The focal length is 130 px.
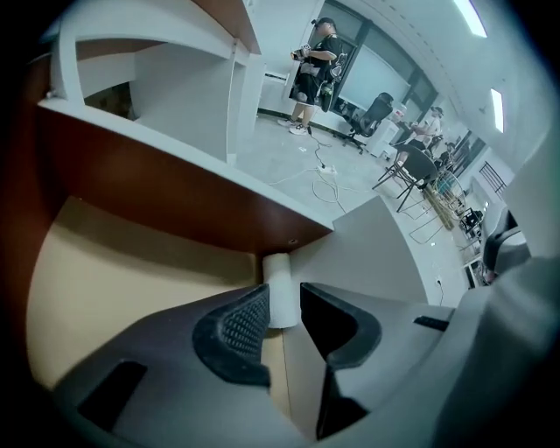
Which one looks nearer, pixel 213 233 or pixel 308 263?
pixel 213 233

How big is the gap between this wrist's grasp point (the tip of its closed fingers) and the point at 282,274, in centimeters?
4.2

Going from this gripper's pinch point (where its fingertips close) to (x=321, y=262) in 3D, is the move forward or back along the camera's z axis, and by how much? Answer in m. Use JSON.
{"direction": "forward", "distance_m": 0.027}

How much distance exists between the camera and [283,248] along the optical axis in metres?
0.16

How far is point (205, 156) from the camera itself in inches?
2.56

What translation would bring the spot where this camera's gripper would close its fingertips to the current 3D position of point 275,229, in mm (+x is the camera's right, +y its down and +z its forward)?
(-14, -46, 15)

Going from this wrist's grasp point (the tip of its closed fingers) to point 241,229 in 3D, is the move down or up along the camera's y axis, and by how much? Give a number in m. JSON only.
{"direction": "up", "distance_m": 0.046}

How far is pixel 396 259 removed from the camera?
3.35 inches

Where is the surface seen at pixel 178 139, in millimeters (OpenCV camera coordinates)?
(-458, -364, 439)

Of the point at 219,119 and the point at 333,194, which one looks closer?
the point at 219,119

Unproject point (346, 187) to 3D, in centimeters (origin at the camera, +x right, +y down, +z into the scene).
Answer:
(62.1, -32.9, 118.5)

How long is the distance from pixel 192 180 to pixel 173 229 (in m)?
0.07

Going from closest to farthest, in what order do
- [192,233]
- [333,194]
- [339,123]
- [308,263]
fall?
[192,233], [308,263], [333,194], [339,123]

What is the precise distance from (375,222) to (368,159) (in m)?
2.80

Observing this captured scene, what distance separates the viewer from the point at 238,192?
0.08 m

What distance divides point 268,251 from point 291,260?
33 millimetres

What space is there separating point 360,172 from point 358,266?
1.87m

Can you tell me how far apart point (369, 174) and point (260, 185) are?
6.931ft

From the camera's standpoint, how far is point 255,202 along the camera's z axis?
0.300 ft

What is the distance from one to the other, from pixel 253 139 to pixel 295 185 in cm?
75.6

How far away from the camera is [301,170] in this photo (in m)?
1.11

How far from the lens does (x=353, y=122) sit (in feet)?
6.07

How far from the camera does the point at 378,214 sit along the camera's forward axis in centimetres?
10.8

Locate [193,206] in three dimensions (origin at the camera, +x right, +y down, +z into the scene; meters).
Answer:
(-0.064, -0.011, 0.085)

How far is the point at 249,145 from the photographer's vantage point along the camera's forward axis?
1.14 meters

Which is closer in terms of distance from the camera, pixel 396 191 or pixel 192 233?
pixel 192 233

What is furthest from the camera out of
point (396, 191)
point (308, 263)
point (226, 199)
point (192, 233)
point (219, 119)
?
point (396, 191)
